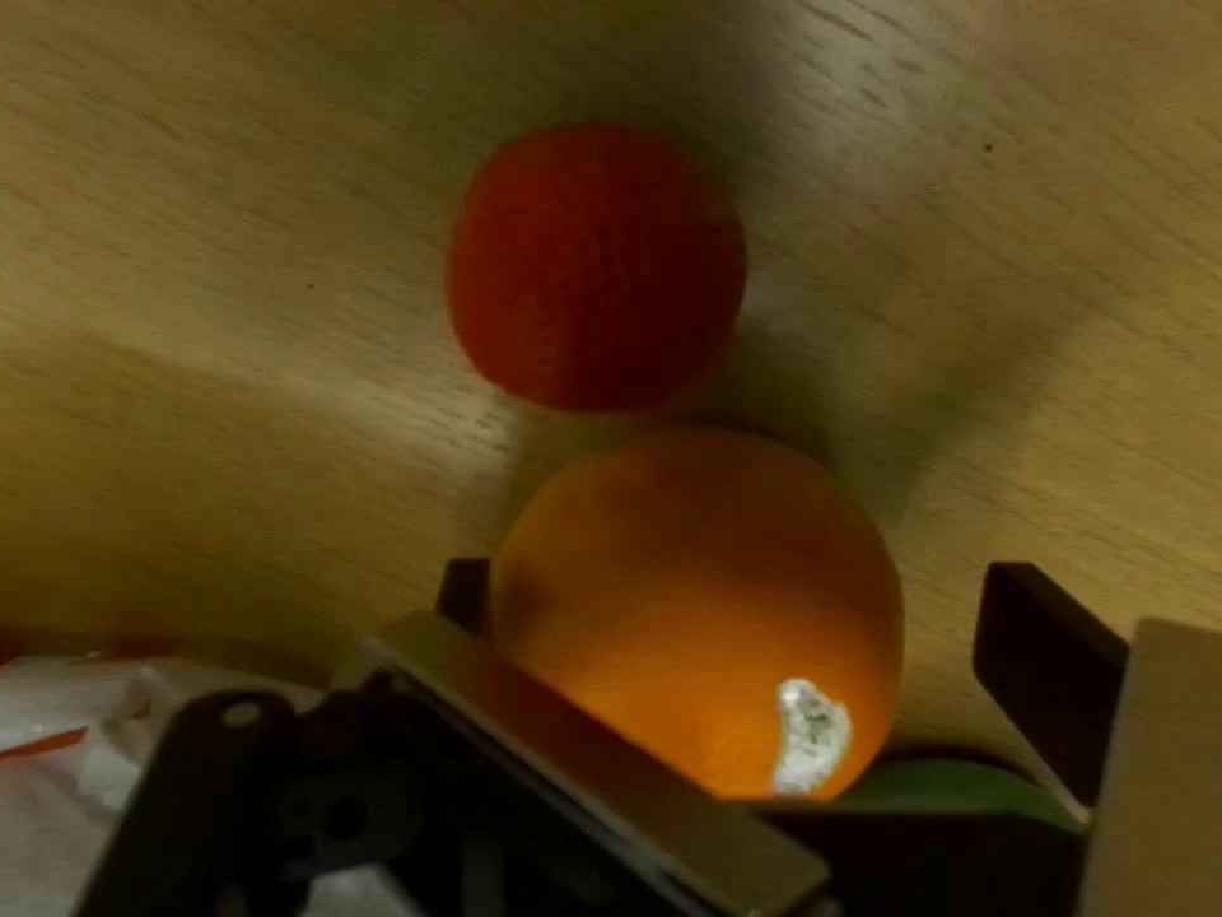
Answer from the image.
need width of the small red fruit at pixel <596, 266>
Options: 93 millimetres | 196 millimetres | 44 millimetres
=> 44 millimetres
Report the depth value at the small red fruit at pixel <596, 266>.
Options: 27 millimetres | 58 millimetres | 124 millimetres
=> 124 millimetres
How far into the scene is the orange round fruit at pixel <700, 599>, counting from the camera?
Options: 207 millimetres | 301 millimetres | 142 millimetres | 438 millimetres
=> 142 millimetres
